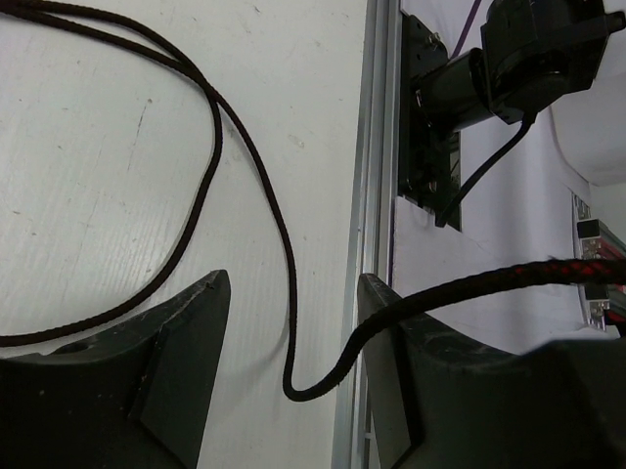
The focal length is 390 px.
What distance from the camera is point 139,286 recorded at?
0.599 ft

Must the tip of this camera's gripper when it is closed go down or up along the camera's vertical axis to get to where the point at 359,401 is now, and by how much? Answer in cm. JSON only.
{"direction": "down", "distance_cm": 9.3}

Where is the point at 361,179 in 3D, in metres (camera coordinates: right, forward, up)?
(0.044, 0.305, 0.047)

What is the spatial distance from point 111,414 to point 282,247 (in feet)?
0.594

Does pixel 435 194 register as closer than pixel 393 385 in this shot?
No

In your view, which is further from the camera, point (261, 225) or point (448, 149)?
point (448, 149)

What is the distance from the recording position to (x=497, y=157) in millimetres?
360

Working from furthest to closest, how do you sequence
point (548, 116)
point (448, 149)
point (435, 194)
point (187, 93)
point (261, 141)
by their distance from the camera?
point (548, 116) > point (448, 149) > point (435, 194) > point (261, 141) > point (187, 93)

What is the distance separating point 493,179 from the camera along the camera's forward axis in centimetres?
47.5

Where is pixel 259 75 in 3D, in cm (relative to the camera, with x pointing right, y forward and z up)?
(-3.1, 25.6, 10.9)

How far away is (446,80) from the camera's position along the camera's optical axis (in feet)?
1.113

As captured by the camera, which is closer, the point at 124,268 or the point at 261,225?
the point at 124,268

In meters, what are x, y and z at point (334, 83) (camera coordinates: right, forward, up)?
(0.023, 0.304, 0.123)

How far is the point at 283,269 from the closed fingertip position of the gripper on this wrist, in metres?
0.090

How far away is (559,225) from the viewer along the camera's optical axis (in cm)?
61.2

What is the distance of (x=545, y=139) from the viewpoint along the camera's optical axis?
62.8cm

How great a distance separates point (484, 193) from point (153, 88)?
1.262 ft

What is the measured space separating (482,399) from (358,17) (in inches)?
14.53

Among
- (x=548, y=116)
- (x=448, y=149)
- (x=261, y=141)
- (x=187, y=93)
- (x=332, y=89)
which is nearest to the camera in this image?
(x=187, y=93)

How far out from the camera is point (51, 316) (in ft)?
0.519

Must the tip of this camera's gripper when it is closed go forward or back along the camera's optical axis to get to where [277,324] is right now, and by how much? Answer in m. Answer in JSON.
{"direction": "forward", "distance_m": 0.080}

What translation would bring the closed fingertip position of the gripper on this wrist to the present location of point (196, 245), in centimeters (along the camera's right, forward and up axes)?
(-5.3, 5.6, 1.3)

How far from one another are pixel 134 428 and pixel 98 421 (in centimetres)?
1.2

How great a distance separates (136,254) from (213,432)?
0.097 meters

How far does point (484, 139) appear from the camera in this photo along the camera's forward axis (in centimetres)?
47.5

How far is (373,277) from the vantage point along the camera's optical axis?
0.452ft

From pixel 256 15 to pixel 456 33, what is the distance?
0.319m
